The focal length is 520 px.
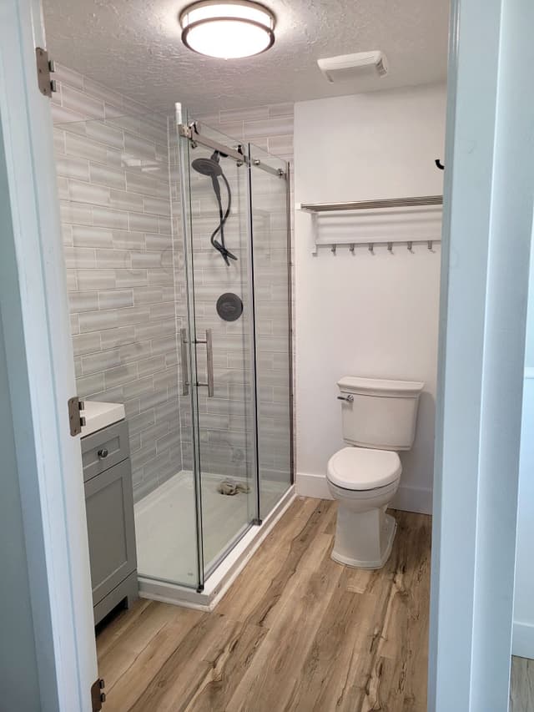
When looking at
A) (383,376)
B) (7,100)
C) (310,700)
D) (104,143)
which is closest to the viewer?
(7,100)

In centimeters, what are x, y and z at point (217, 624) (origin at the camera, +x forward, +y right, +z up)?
(220, -21, -113)

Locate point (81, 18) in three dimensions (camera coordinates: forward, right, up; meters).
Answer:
(2.02, -0.72, 1.30)

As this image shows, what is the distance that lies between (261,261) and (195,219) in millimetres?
665

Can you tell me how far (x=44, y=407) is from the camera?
130 cm

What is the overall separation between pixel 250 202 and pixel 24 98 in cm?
170

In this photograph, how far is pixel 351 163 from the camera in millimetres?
3033

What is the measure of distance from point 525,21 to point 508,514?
0.86 metres

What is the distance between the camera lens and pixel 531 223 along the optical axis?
903 millimetres

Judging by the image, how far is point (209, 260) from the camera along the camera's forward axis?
102 inches

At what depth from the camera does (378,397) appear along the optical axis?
2.95 meters

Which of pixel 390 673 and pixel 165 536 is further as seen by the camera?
pixel 165 536

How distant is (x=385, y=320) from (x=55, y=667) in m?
2.37

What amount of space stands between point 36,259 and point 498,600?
1.25 metres

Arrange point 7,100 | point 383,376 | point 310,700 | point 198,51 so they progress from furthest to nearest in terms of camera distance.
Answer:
point 383,376
point 198,51
point 310,700
point 7,100

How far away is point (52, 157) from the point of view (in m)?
1.30

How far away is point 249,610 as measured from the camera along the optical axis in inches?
90.5

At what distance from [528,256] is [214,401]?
77.9 inches

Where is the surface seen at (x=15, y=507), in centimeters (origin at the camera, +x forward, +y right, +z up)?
(135, -65, -39)

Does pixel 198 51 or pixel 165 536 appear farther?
pixel 165 536

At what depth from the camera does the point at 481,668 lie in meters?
1.05

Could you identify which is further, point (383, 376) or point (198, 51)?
point (383, 376)

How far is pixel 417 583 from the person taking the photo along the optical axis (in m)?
2.47
